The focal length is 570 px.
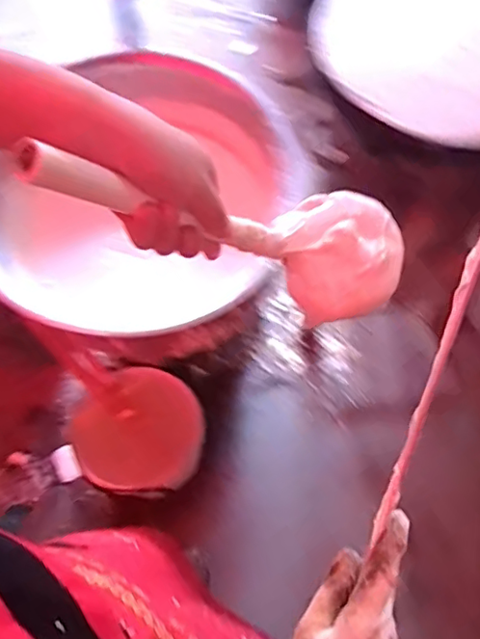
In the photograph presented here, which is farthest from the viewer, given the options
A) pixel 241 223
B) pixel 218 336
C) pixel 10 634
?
pixel 218 336

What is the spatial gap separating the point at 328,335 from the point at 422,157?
0.75 meters

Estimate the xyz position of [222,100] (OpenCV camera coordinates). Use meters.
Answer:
(-0.034, -0.420, 1.086)

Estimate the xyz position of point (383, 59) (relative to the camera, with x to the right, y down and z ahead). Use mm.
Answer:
(213, -388, 839)

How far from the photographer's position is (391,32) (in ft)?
2.86

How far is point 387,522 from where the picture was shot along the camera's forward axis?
422 millimetres

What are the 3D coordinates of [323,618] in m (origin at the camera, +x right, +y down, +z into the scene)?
(0.062, 0.221, 0.421)

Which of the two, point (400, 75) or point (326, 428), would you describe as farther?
point (326, 428)

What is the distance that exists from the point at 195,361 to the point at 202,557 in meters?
0.45

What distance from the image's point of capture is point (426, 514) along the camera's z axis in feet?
4.72

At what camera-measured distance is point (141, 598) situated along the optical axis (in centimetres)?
48.4

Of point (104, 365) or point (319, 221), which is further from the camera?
point (104, 365)

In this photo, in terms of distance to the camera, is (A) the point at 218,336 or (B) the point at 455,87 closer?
(B) the point at 455,87

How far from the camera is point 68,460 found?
56.60 inches

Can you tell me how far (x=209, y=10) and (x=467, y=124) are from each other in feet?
5.38

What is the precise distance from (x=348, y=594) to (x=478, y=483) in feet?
3.83

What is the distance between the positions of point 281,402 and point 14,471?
0.71 m

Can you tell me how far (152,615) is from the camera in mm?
472

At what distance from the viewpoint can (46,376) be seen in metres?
1.49

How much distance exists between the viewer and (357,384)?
1511 millimetres

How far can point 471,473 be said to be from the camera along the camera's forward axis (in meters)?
1.46

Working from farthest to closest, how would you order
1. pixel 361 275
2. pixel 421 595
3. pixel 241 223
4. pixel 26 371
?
1. pixel 26 371
2. pixel 421 595
3. pixel 361 275
4. pixel 241 223

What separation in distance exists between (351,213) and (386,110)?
41.0 centimetres
